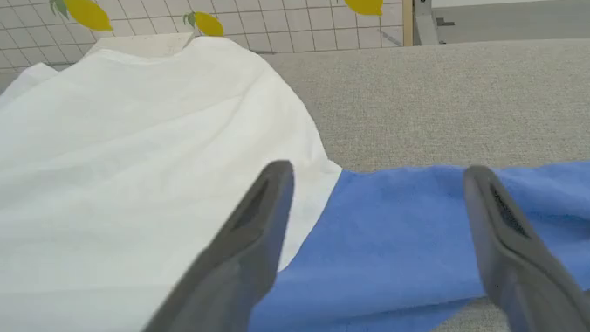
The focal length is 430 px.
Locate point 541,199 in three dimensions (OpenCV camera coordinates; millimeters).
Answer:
(131, 19, 214)

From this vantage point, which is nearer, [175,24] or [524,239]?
[524,239]

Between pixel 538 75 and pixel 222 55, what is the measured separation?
289mm

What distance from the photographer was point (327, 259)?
0.229 m

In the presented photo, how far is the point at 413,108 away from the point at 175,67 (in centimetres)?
23.1

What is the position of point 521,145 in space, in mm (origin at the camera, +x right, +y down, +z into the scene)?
(153, -13, 272)

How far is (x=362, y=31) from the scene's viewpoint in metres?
0.894

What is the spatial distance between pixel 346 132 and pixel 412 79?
88 millimetres

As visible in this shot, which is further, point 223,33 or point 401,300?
point 223,33

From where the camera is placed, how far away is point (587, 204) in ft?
0.664

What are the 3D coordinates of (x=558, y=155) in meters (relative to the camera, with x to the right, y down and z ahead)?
(0.173, -0.006, 0.261)

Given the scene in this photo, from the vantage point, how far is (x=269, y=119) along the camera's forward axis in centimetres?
33.0

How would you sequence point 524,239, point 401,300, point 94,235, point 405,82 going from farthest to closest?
point 405,82 > point 94,235 > point 401,300 > point 524,239

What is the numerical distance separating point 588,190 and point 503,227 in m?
0.177

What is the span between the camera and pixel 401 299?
202 mm

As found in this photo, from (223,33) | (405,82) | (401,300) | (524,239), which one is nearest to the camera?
(524,239)

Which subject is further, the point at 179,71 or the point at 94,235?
the point at 179,71

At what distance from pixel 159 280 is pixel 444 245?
0.509 feet

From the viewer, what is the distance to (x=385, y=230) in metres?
0.237

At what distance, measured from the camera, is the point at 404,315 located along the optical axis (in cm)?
20.4

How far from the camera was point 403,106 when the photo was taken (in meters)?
0.322

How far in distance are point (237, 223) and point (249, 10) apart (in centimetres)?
88.7

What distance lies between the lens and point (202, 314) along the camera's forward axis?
0.234 ft
